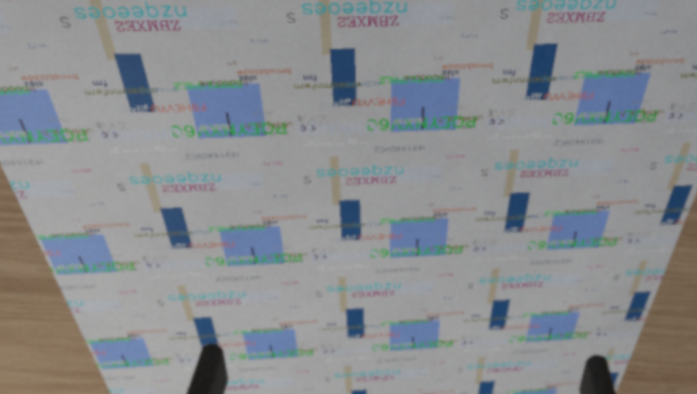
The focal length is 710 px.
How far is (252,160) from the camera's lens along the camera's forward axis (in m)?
0.211

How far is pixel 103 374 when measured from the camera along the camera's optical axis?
282 millimetres

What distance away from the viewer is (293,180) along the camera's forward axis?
8.53 inches

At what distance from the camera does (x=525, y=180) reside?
0.219 meters

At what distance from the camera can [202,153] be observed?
0.685ft

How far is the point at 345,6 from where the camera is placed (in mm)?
177

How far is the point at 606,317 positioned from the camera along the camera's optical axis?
269mm

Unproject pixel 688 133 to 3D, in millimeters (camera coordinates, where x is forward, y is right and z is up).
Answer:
(207, 103, 19)

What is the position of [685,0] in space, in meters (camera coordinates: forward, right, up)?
(0.177, 0.087, 0.051)

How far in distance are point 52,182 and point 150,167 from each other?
29mm

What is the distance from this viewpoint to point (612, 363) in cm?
29.1

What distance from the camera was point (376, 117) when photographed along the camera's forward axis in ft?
0.659

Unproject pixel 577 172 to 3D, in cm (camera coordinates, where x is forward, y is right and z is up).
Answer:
(21.7, 7.1, 0.8)
